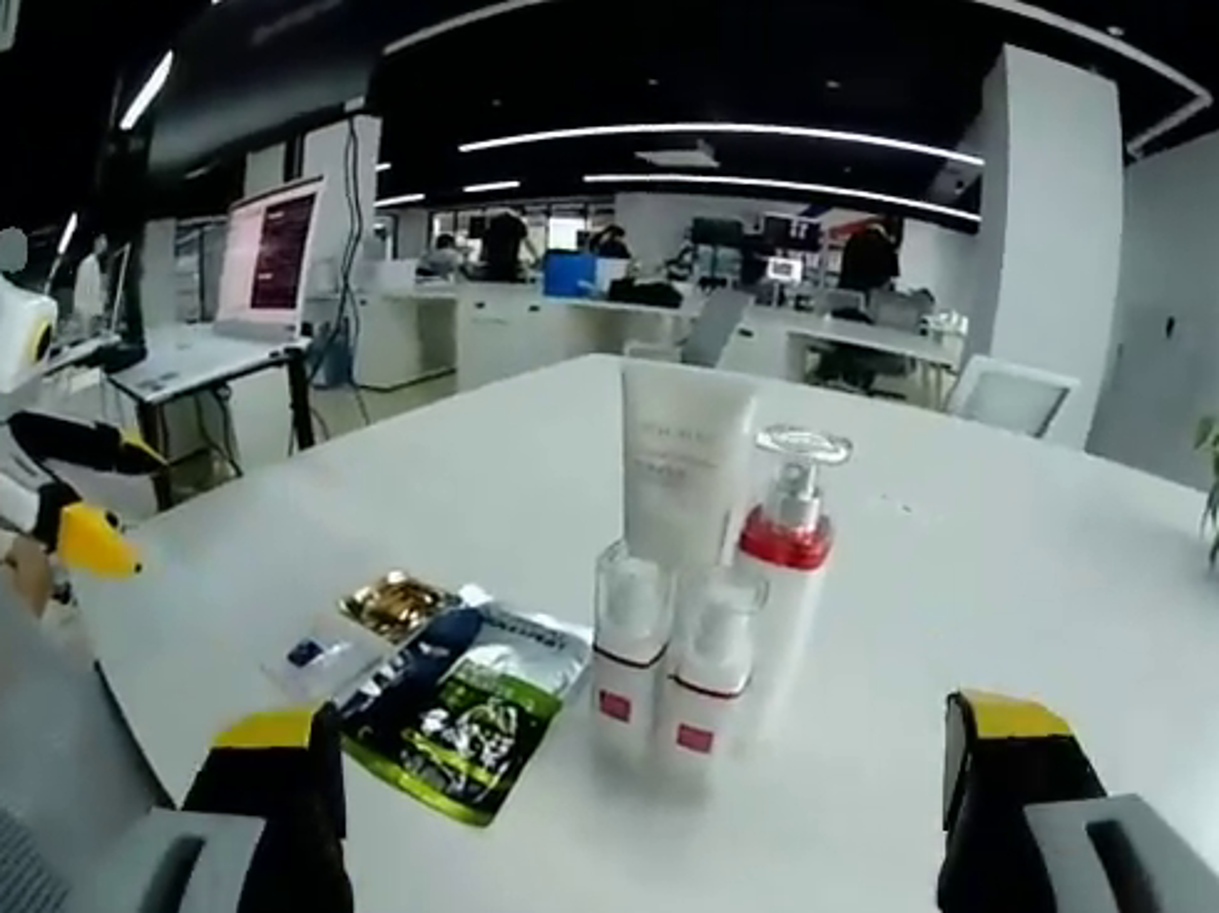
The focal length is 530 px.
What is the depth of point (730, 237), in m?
4.925
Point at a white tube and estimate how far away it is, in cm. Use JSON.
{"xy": [685, 416], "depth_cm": 21.8}
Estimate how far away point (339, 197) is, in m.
3.468
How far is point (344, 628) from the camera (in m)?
0.311
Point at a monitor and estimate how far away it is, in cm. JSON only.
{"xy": [259, 287], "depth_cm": 62.3}
